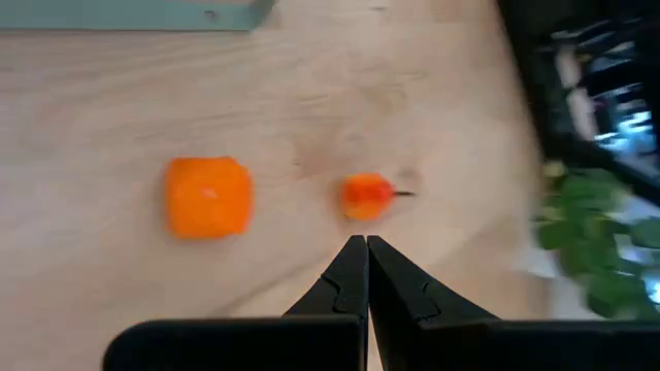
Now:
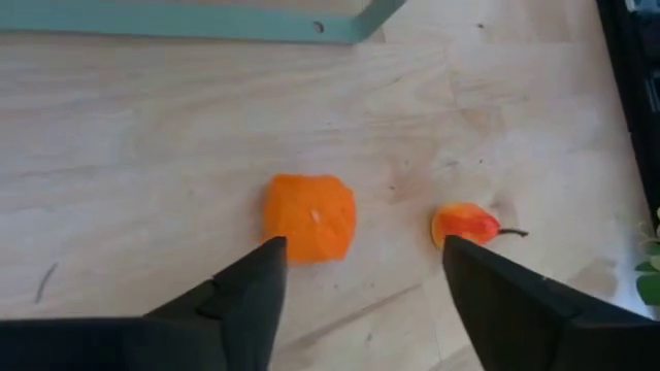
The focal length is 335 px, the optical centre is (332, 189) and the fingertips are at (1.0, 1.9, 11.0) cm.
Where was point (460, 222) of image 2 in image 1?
[361, 190]
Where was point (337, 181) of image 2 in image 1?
[232, 161]
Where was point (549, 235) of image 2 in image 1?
[454, 197]
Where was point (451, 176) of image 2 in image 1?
[356, 150]
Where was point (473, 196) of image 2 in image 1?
[380, 166]
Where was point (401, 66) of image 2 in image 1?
[299, 50]
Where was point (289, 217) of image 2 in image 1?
[184, 198]
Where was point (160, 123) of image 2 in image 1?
[48, 116]
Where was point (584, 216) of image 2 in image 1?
[486, 178]
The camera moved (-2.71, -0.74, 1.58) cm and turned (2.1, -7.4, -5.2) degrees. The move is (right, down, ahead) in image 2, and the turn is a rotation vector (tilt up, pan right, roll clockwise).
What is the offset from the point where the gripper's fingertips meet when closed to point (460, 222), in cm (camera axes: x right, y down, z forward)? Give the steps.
Match in image 1: (361, 190)
Lens distortion: small
With the camera's turn undone = (361, 190) rotated by (-2.1, 7.4, 5.2) degrees = (405, 207)
Parallax in x = 405 − 460 = -55 px
Pixels from centre = 405 − 332 = 73 px
Depth = (focal length × move right − pixels from centre × move ahead) ÷ parallax = (335 × (-2.71) − 73 × 1.58) ÷ (-55) = (-907.85 − 115.34) ÷ (-55) = -1023.19 ÷ (-55) = 18.6 cm
Right of the camera = (x − centre x) × depth ÷ focal length = (460 − 332) × 18.6 ÷ 335 = 7.1 cm
Down from the camera = (y − centre y) × depth ÷ focal length = (222 − 189) × 18.6 ÷ 335 = 1.8 cm
From the fingertips = (right, down, depth) − fingertips = (7.1, 1.8, 18.6) − (1.0, 1.9, 11.0) = (6.1, -0.1, 7.6) cm
Between the fingers? no
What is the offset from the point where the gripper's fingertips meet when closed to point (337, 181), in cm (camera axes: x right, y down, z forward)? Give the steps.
Match in image 1: (232, 161)
Lens distortion: small
With the camera's turn undone = (232, 161) rotated by (-2.1, 7.4, 5.2) degrees = (280, 167)
Parallax in x = 280 − 337 = -57 px
Pixels from centre = 280 − 332 = -52 px
Depth = (focal length × move right − pixels from centre × move ahead) ÷ parallax = (335 × (-2.71) − (-52) × 1.58) ÷ (-57) = (-907.85 − (-82.16)) ÷ (-57) = -825.69 ÷ (-57) = 14.5 cm
Right of the camera = (x − centre x) × depth ÷ focal length = (337 − 332) × 14.5 ÷ 335 = 0.2 cm
Down from the camera = (y − centre y) × depth ÷ focal length = (181 − 189) × 14.5 ÷ 335 = -0.3 cm
From the fingertips = (right, down, depth) − fingertips = (0.2, -0.3, 14.5) − (1.0, 1.9, 11.0) = (-0.8, -2.2, 3.5) cm
Between the fingers? no
